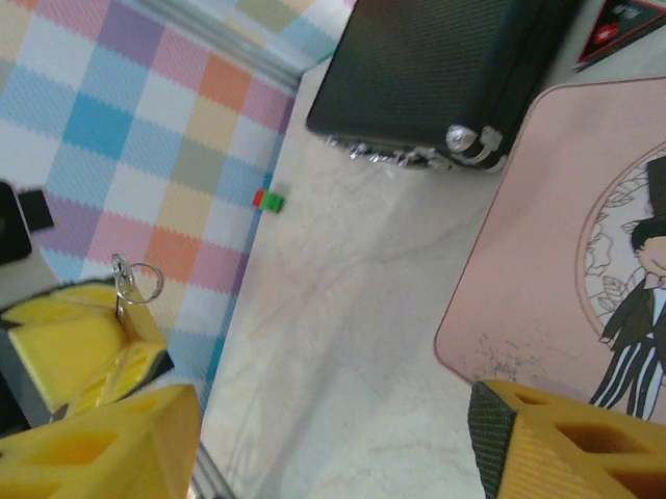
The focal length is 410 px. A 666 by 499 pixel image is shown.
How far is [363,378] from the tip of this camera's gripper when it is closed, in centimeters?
34.2

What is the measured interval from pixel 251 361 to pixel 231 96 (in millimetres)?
509

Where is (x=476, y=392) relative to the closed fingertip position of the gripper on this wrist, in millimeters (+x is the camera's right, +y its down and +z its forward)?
(31, -4, -4)

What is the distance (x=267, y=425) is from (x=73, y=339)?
1.455 feet

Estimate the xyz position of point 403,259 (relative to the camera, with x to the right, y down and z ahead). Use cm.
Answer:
(7.7, 0.9, 42.2)

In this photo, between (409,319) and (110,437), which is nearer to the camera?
(110,437)

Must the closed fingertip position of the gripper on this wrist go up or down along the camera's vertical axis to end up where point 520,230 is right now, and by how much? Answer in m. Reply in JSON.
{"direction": "up", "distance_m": 0.047}

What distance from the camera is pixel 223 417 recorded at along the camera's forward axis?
659mm

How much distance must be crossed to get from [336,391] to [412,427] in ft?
0.38

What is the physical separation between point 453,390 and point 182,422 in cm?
29.0

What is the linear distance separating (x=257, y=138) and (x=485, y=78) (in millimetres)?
598

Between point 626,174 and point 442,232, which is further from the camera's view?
point 442,232

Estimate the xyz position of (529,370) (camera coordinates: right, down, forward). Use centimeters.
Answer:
(9.9, 5.9, 20.1)

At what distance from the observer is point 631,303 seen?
0.570 ft

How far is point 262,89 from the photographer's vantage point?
0.84 meters

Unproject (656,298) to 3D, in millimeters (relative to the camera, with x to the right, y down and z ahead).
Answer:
(135, 20, 167)

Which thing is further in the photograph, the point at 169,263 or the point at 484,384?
the point at 169,263

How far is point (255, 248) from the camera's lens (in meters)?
0.74

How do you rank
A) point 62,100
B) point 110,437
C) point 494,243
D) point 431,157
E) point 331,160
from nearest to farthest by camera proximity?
point 110,437, point 494,243, point 431,157, point 331,160, point 62,100

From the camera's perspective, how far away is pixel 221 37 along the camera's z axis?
2.495 feet

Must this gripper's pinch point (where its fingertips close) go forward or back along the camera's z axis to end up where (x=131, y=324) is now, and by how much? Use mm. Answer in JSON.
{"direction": "forward", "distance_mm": 61}

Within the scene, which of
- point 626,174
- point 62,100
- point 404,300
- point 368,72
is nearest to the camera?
point 626,174

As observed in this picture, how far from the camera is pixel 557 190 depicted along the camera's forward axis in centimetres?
21.5

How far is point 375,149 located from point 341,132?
0.141ft

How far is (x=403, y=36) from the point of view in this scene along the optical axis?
410 millimetres

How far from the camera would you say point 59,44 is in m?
0.65

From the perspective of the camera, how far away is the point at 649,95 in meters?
0.19
